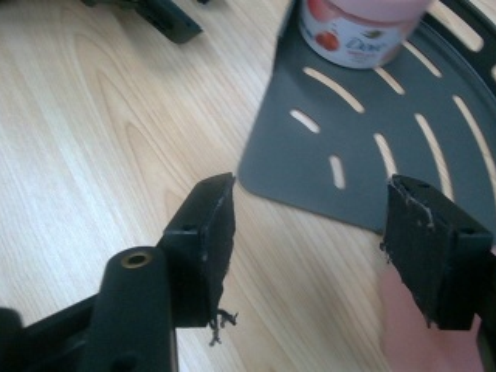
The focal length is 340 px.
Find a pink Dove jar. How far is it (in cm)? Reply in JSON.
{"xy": [355, 31], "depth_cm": 23.0}
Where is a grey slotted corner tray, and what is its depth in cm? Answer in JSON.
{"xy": [285, 168], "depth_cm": 23.3}
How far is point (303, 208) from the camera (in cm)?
22.5
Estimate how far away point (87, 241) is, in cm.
20.6
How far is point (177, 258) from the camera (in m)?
0.073
